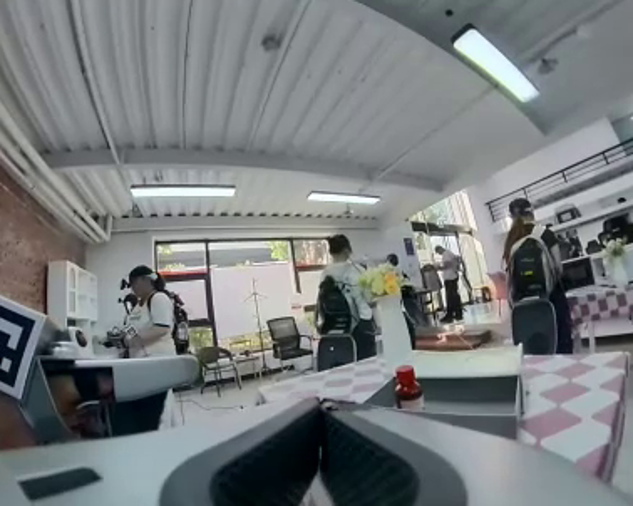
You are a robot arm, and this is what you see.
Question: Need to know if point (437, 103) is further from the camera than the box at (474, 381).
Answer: yes

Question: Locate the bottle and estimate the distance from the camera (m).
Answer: (407, 384), 0.4 meters

